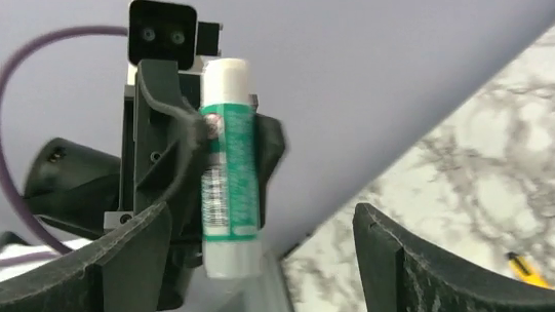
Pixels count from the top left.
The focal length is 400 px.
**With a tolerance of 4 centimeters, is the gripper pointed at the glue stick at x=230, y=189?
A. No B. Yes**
B

